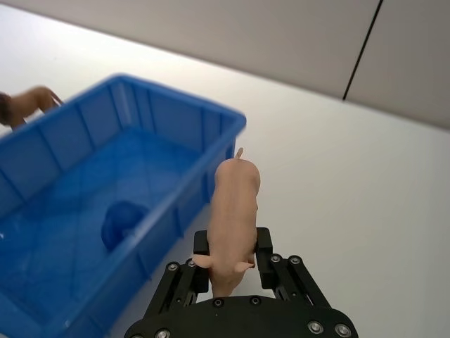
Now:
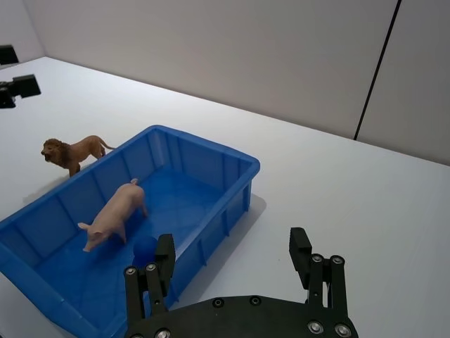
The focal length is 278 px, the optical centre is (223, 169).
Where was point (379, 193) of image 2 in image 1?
[371, 156]
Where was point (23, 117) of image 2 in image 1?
out of view
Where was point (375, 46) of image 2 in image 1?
out of view
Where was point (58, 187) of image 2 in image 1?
out of view
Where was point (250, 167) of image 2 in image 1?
[234, 123]
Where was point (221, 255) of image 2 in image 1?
[200, 225]
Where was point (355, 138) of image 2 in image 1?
[344, 98]
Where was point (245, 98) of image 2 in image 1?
[225, 52]
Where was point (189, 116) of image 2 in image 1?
[161, 71]
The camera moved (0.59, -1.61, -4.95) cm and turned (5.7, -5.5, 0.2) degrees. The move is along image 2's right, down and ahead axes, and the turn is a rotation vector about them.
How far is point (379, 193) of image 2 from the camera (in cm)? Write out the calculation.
Same point in image 1: (371, 156)
Lens distortion: small
Corrected for the turn = (371, 156) rotated by (-5.7, 5.5, -0.2) degrees = (407, 183)
Disparity in x = 407 − 379 = 28 px
Pixels from centre = 407 − 223 = 184 px
Depth = (focal length × move right − pixels from centre × move ahead) ÷ disparity = (278 × 0.59 − 184 × (-4.95)) ÷ 28 = (164.02 − (-910.8)) ÷ 28 = 1074.82 ÷ 28 = 38.4 cm
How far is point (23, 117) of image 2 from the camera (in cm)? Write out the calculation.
Same point in image 1: out of view, so can't triangulate
Depth ≈ 58.6 cm
